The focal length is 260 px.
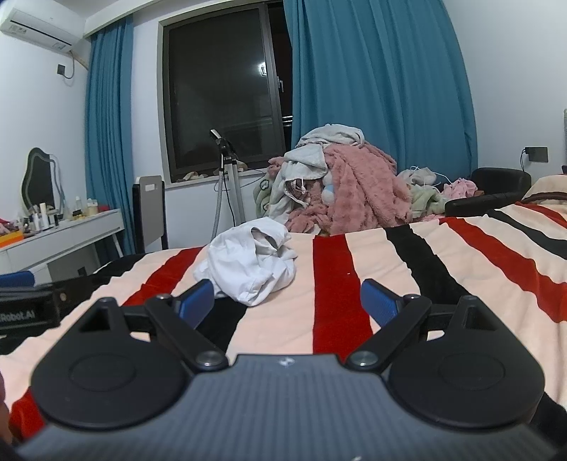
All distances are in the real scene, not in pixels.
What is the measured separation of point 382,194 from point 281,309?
94.5cm

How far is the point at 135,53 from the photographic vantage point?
5.432 ft

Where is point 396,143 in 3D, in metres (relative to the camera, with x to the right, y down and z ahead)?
(0.761, -0.539, 1.685)

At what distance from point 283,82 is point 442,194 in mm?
1377

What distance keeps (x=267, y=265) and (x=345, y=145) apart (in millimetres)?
1001

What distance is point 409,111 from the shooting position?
5.296ft

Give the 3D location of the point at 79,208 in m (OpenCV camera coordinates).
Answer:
(-1.568, -0.089, 1.518)

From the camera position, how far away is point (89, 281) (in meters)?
0.523

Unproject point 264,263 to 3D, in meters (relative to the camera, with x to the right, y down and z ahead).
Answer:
(-0.045, 0.083, 0.503)

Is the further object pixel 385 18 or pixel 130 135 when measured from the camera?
pixel 130 135

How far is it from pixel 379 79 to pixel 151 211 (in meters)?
1.704

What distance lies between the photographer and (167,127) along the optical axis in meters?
1.863

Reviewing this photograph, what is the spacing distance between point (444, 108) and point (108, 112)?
264.1 cm

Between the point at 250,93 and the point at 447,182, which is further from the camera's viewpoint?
the point at 250,93

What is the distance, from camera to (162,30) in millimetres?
1672

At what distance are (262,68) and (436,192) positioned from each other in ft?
4.971

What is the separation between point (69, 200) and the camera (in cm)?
155.7

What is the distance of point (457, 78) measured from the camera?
1.509 meters

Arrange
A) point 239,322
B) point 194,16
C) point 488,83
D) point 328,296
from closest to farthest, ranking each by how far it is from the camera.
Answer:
1. point 239,322
2. point 328,296
3. point 488,83
4. point 194,16

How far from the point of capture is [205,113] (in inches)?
73.49

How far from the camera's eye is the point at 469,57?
1.365 meters

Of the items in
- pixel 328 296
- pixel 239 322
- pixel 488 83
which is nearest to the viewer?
pixel 239 322

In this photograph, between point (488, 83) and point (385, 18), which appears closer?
point (488, 83)
